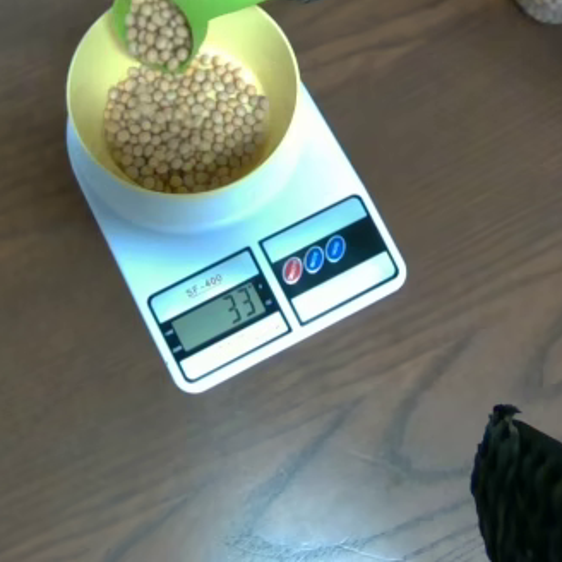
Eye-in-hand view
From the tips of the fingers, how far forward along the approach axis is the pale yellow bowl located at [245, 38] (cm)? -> 26.2 centimeters
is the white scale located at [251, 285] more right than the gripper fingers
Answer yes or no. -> yes
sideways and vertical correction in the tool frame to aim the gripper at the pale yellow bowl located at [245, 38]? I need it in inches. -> right: 0.6 inches and up: 1.7 inches
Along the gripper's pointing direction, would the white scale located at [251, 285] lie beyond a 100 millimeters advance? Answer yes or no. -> yes
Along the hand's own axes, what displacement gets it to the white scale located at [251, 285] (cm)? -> right: 1.9 centimeters, down: 8.7 centimeters and forward: 21.3 centimeters
